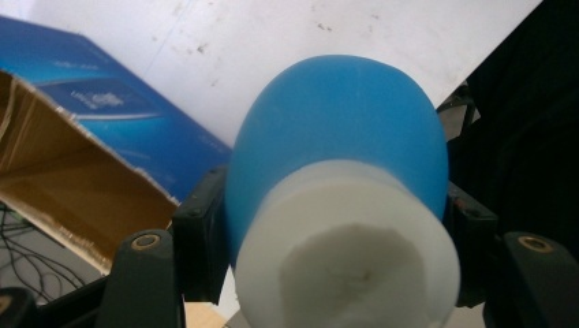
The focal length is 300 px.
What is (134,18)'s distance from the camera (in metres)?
0.352

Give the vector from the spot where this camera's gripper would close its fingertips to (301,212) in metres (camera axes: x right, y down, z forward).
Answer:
(-0.007, 0.002, -0.057)

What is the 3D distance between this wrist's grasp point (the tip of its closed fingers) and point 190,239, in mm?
53

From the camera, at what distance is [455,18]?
319mm

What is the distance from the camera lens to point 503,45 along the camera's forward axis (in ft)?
1.379

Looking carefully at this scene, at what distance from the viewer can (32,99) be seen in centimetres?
23.0

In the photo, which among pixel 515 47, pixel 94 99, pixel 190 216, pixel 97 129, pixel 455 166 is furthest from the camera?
pixel 455 166

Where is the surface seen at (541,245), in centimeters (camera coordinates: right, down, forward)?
(5.8, 1.9, 6.8)

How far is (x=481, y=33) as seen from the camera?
0.321 metres

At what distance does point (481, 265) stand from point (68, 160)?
376 millimetres

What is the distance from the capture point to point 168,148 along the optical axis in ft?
0.921

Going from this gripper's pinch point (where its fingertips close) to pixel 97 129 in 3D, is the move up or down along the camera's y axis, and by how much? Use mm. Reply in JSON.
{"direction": "up", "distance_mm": 35}

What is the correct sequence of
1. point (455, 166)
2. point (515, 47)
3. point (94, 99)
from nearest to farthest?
point (94, 99) → point (515, 47) → point (455, 166)

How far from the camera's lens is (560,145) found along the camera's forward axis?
38.9cm

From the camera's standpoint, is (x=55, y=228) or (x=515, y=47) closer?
(x=55, y=228)

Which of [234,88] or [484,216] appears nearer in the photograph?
[484,216]

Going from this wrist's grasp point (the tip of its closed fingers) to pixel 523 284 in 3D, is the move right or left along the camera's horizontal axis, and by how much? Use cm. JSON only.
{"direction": "right", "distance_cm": 3.6}

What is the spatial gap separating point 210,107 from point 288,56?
11.5 centimetres

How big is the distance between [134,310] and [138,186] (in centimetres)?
34.3

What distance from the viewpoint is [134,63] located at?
1.200ft

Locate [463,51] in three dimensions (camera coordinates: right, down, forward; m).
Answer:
(0.193, -0.125, 0.327)

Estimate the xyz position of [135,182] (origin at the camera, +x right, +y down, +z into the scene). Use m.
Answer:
(-0.188, 0.022, 0.361)

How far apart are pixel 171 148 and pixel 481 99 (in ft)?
1.562

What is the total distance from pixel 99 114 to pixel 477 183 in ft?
1.631

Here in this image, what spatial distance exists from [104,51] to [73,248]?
0.244 metres

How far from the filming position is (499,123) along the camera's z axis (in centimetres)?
44.5

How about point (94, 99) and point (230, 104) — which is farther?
point (230, 104)
